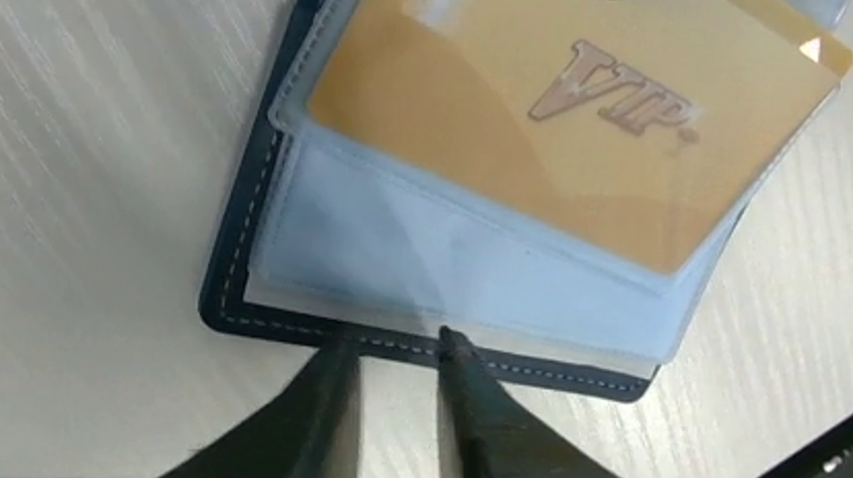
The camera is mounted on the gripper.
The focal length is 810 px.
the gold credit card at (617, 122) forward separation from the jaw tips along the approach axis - 0.028 metres
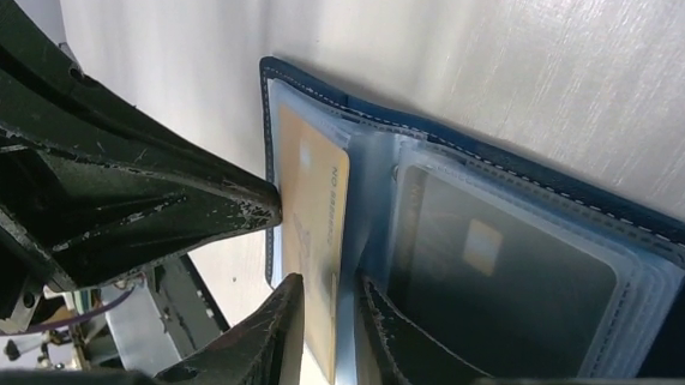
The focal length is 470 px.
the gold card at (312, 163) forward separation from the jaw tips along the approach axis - 0.026 metres
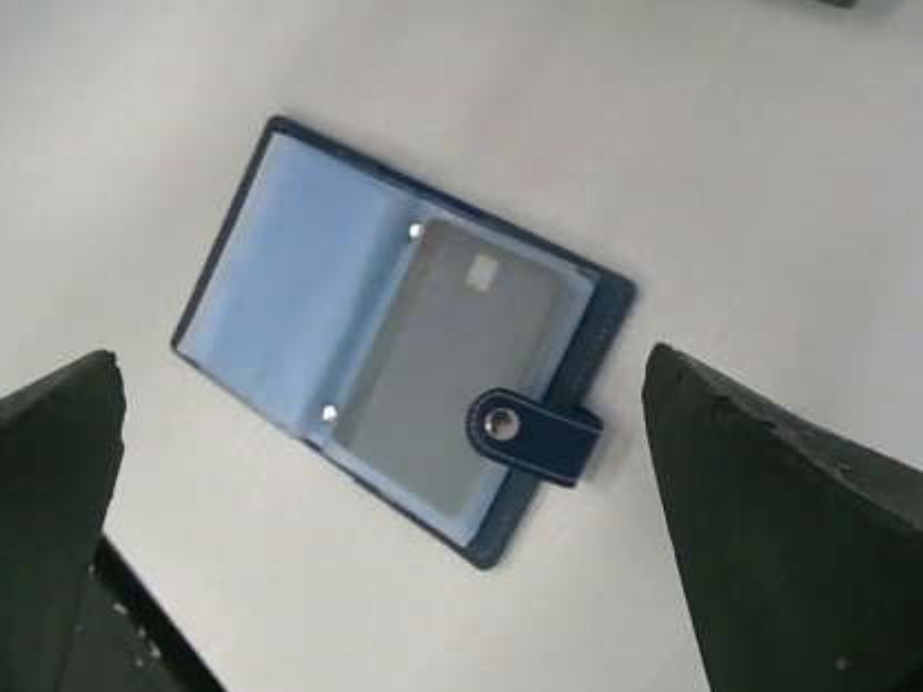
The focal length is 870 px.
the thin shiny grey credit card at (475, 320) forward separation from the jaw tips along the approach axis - 0.088 metres
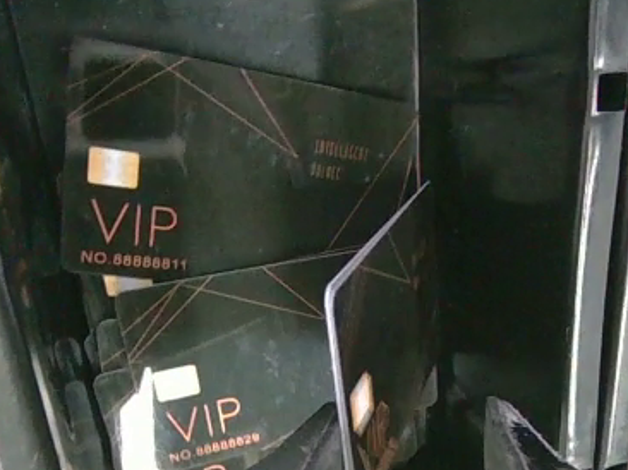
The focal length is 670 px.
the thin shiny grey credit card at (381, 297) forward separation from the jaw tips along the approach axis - 0.018 metres
